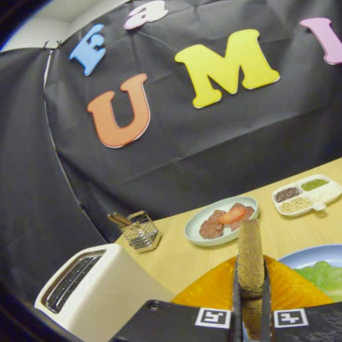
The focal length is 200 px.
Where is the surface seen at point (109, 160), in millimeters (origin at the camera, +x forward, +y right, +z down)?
(871, -291, -49)

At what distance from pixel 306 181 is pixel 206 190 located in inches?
16.07

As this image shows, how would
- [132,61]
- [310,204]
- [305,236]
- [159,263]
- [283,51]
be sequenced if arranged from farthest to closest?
[132,61], [283,51], [159,263], [310,204], [305,236]

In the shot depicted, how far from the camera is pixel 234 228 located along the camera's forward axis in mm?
408

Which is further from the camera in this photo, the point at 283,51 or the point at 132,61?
the point at 132,61

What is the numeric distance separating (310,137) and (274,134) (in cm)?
14.8

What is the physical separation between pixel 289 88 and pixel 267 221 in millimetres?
576

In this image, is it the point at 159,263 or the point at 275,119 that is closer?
the point at 159,263

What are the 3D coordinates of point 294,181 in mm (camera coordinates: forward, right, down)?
(511, 366, 39)

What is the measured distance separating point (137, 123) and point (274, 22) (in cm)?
76.8

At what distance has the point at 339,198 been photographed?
0.999 ft

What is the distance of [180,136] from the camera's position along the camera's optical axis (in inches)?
30.51

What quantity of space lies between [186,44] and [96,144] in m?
0.623

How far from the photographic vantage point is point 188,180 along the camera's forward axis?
798 millimetres

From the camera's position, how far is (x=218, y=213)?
524 mm

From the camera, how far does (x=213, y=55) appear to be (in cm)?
66.5

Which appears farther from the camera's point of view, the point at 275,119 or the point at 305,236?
the point at 275,119

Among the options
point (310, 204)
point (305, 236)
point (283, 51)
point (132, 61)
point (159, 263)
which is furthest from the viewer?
point (132, 61)

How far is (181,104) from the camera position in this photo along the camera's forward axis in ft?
2.470

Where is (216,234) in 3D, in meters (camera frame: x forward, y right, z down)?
(0.418, 0.094, 0.164)

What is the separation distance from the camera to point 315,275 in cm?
15.0

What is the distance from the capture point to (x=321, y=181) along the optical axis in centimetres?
39.7

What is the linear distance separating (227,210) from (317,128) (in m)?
0.504
